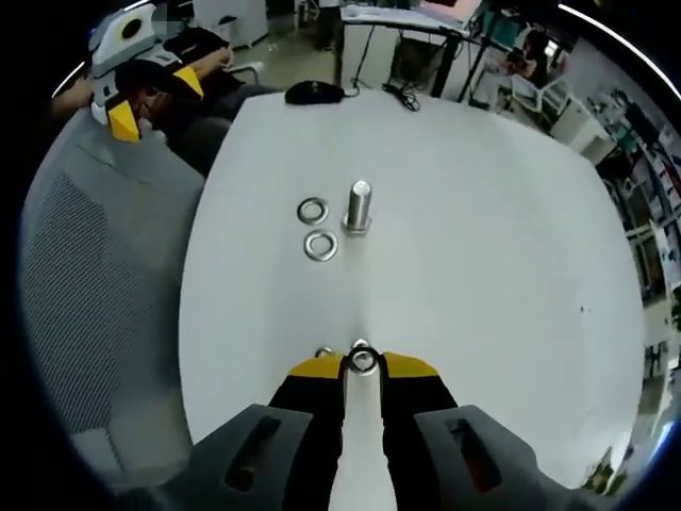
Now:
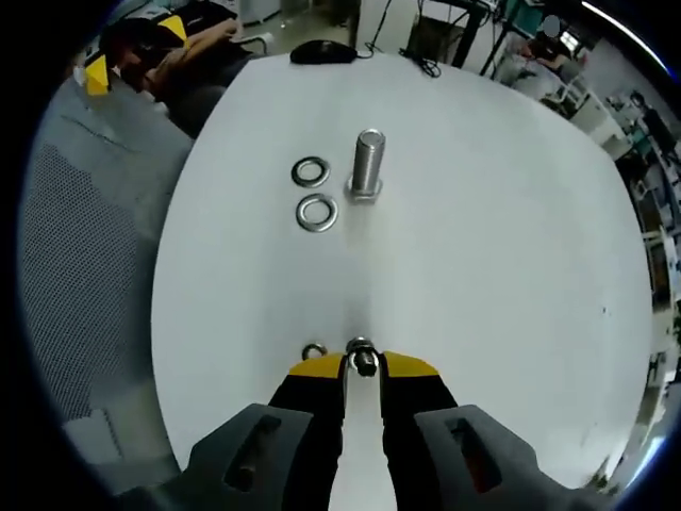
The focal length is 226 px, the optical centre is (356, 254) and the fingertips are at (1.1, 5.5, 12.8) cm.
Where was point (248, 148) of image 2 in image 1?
[256, 189]
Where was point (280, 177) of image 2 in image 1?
[287, 215]
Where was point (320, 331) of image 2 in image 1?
[326, 339]
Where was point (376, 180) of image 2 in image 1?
[366, 218]
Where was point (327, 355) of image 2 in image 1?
[332, 357]
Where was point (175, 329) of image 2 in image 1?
[201, 343]
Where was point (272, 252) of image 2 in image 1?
[286, 278]
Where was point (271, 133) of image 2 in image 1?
[275, 175]
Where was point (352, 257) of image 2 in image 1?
[351, 280]
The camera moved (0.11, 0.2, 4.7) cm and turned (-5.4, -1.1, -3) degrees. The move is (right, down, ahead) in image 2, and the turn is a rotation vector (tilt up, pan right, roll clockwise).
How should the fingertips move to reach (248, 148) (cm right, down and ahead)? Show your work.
In image 1: (256, 189)
Lens distortion: too large to triangulate
Depth ≈ 20.7 cm
Right of the camera ≈ -11.8 cm
Down from the camera ≈ -11.6 cm
Offset = (right, down, depth) - fingertips = (-11.8, -11.6, 20.7) - (1.1, 5.5, 12.8) = (-12.9, -17.1, 7.9) cm
Is that point where the fingertips would close? no
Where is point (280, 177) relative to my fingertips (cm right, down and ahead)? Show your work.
In image 1: (287, 215)
Lens distortion: too large to triangulate
Depth ≈ 19.7 cm
Right of the camera ≈ -7.2 cm
Down from the camera ≈ -7.3 cm
Offset = (right, down, depth) - fingertips = (-7.2, -7.3, 19.7) - (1.1, 5.5, 12.8) = (-8.3, -12.8, 6.9) cm
Is that point where the fingertips would close? no
